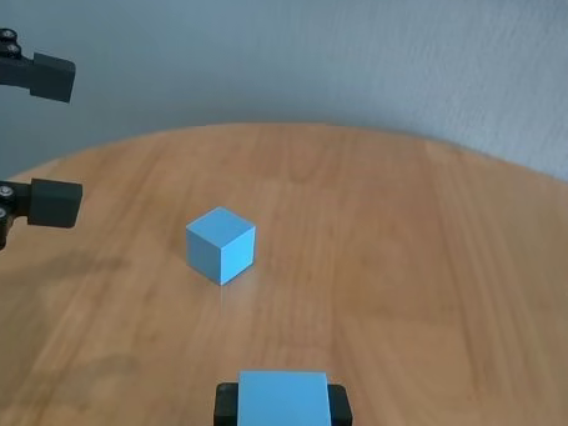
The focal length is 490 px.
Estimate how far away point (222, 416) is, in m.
0.154
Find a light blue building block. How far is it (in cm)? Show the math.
Position in the image: (222, 237)
Edge pixels: (203, 274), (236, 215)
Span in the image = sqrt((236 - 203)^2 + (274 - 215)^2) = 68 px
True span ≈ 4.1 cm
Distance = focal length * true span / span in the image = 490 * 4.1 / 68 = 29.5 cm
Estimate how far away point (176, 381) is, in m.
0.249
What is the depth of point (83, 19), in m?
0.683
